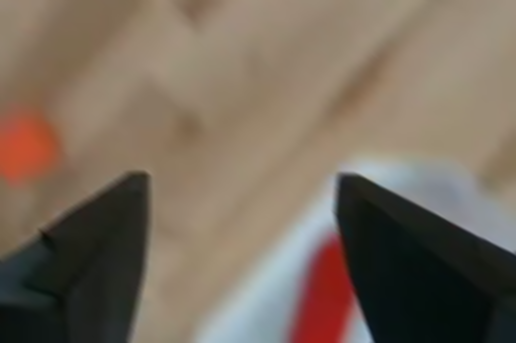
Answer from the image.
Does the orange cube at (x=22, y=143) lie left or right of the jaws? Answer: left
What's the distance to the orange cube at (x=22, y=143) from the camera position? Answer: 12.2 inches
